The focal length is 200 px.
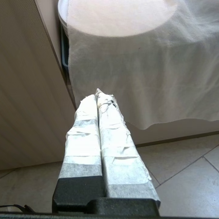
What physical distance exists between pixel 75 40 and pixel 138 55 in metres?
0.117

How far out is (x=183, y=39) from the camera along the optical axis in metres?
0.362

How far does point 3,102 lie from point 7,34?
0.164 metres

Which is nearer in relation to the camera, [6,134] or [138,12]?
[138,12]

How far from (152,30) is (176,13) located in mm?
67

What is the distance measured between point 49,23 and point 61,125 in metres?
0.255

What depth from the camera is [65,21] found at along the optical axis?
0.364m

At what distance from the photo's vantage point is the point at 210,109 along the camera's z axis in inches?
20.39

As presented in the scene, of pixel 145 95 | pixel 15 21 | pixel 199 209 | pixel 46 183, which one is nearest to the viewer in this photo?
pixel 15 21

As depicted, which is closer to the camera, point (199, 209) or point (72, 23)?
point (72, 23)

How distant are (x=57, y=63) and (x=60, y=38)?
88mm

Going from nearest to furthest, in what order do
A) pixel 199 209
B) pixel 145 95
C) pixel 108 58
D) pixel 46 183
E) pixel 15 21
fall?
pixel 15 21 → pixel 108 58 → pixel 145 95 → pixel 199 209 → pixel 46 183

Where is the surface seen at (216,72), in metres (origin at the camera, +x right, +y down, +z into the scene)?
(0.214, -0.074, 0.424)

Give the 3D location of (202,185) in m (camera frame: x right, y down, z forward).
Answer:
(0.289, 0.238, 0.645)

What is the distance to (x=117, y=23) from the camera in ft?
1.176

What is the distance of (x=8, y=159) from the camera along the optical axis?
23.52 inches

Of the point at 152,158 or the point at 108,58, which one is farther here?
the point at 152,158

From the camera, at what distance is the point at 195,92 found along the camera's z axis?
0.459m

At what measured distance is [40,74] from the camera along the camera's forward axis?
32.7cm

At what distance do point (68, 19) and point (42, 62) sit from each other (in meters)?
0.116

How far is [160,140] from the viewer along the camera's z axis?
69.1cm

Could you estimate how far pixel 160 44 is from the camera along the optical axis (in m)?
0.355

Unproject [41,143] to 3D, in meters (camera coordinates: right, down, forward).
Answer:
(-0.199, 0.100, 0.538)
